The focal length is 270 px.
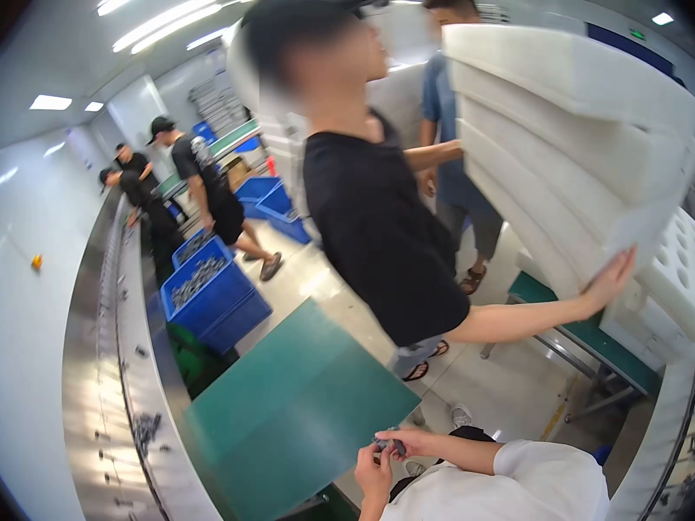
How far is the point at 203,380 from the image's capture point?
5.580 feet

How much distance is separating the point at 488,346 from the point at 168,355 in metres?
1.718

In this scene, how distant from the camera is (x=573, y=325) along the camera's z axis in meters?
0.645

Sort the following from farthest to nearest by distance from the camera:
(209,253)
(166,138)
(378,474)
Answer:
(209,253) → (166,138) → (378,474)

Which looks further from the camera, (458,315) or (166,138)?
(166,138)

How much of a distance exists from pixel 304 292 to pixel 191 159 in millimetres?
1188

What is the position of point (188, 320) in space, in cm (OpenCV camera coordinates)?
(-100.8, 37.1, 144.1)

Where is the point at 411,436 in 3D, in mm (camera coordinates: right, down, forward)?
(129, 359, 447)

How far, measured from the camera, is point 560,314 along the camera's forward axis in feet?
1.129

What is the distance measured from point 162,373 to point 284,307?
0.974 metres

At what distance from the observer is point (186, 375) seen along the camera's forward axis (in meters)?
1.597

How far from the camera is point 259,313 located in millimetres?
1769

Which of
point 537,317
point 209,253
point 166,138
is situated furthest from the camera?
point 209,253

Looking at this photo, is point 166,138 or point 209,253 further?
point 209,253

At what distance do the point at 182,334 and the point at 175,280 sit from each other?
1.255 feet

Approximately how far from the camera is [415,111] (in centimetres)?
110.1

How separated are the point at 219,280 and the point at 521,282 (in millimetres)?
1545

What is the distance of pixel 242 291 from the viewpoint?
1.597m

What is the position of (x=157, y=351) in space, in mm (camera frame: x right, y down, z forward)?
(-1027, 479, 1104)

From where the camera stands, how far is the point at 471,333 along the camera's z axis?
1.239 ft

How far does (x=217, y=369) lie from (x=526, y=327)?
2.002m

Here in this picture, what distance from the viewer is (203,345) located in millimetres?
1589
